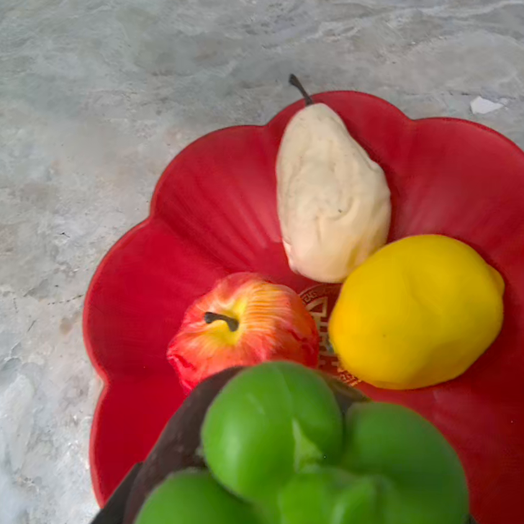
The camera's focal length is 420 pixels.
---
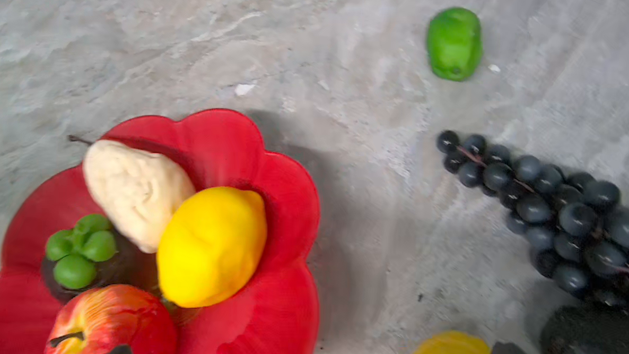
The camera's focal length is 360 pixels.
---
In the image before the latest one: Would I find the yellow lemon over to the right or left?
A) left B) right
B)
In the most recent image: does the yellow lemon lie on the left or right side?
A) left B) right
A)
